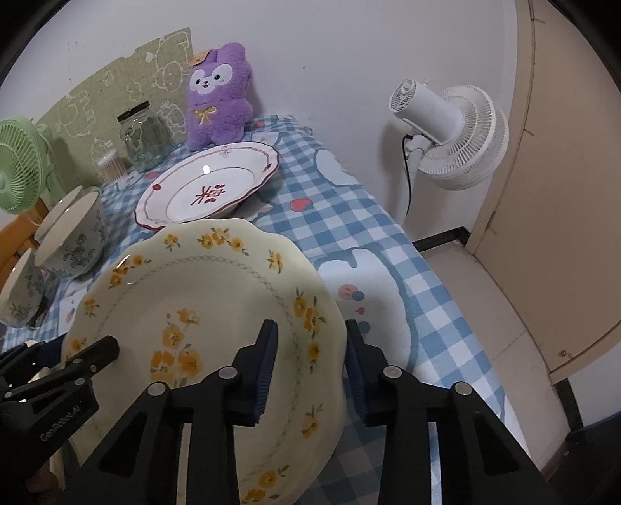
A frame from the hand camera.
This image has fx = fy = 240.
1. How much distance separates the camera from the spot at [143, 220], in cm?
Roughly 20 centimetres.
2. Could you figure out which of the spot at [213, 153] and the spot at [274, 108] is farther away?
That's the spot at [274, 108].
3. The spot at [274, 108] and the spot at [143, 220]: distance, in cm?
They're about 42 centimetres apart.
4. Tell me the distance from the camera to the spot at [497, 255]. Answer in cm.
89 centimetres or so.
5. What distance is the spot at [256, 381] from the camera at, in cm?
8 centimetres, roughly.
6. I need to know if the spot at [255, 256] is closer than 30 centimetres to the camera.
yes
7. What is the depth value of the spot at [203, 184], in cm?
Close to 28 centimetres.
